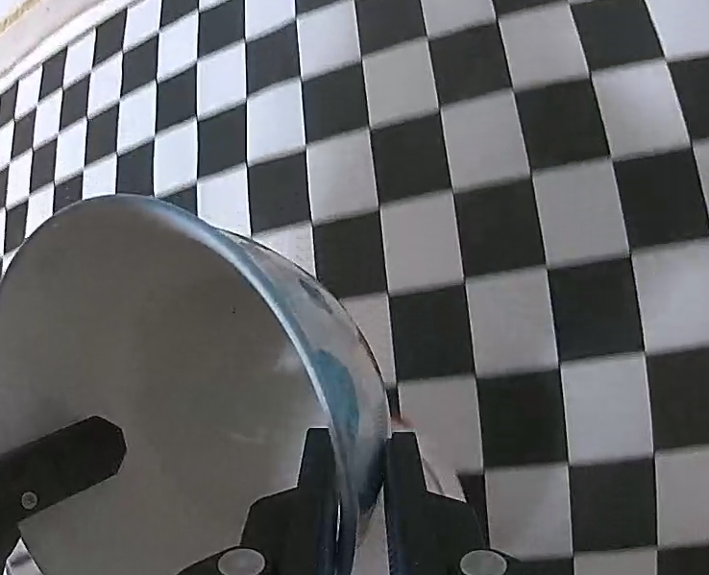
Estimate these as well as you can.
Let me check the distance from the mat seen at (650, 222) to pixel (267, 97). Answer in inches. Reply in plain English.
The distance separating the mat seen at (650, 222) and pixel (267, 97) is roughly 8.9 inches.
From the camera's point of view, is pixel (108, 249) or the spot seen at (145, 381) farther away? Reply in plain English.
Between the spot seen at (145, 381) and pixel (108, 249), the one lying at greater depth is the spot seen at (145, 381).
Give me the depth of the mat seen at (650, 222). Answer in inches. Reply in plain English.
The depth of the mat seen at (650, 222) is 9.5 inches.
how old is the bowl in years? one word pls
Unknown
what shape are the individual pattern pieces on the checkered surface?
Squares
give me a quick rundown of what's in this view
A gripper's dark fingers are at the rim of a large pale bowl with blue-toned decoration on its outside, tilted so its inside faces the camera. Behind it is a black and white checkered surface that fills most of the view. Part of another pale item with a reddish edge peeks out from behind the bowl.
